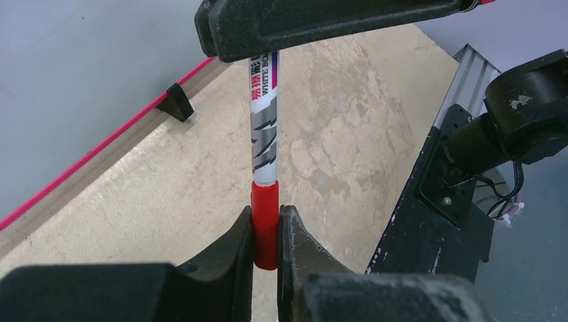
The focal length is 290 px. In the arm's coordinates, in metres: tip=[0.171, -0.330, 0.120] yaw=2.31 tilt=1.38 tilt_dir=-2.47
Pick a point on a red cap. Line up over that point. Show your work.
Red cap: at (265, 204)
Where the gripper would land: (234, 254)
Error right in the picture ≈ -0.013 m, ignoring height (the point only appears right of the landing spot because of the viewpoint)
Error up in the picture ≈ -0.011 m, ignoring height (the point only appears above the landing spot because of the viewpoint)
Picture right, in the arm's axes = (cos(yaw), sin(yaw)) = (cos(2.31), sin(2.31)) = (-0.674, 0.739)
Picture up, in the arm's axes = (-sin(yaw), cos(yaw)) = (-0.739, -0.674)
Move = error right × picture right + error up × picture up = -0.013 × (-0.674, 0.739) + (-0.011) × (-0.739, -0.674) = (0.017, -0.002) m
Goal = tip + move = (0.171, -0.330) + (0.017, -0.002) = (0.188, -0.332) m
Length of the move = √(0.017² + (-0.002)²) = 0.017 m
Lined up already (within 0.02 m)? 0.017 < 0.02, so yes
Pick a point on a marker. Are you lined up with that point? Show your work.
Marker: at (263, 64)
Where the gripper would land: (234, 254)
Error right in the picture ≈ -0.026 m, ignoring height (the point only appears right of the landing spot because of the viewpoint)
Error up in the picture ≈ 0.019 m
Picture right, in the arm's axes = (cos(yaw), sin(yaw)) = (cos(2.31), sin(2.31)) = (-0.674, 0.739)
Picture up, in the arm's axes = (-sin(yaw), cos(yaw)) = (-0.739, -0.674)
Move = error right × picture right + error up × picture up = -0.026 × (-0.674, 0.739) + 0.019 × (-0.739, -0.674) = (0.003, -0.032) m
Goal = tip + move = (0.171, -0.330) + (0.003, -0.032) = (0.174, -0.362) m
Length of the move = √(0.003² + (-0.032)²) = 0.032 m
Lined up (within 0.02 m)? 0.032 ≥ 0.02, so no
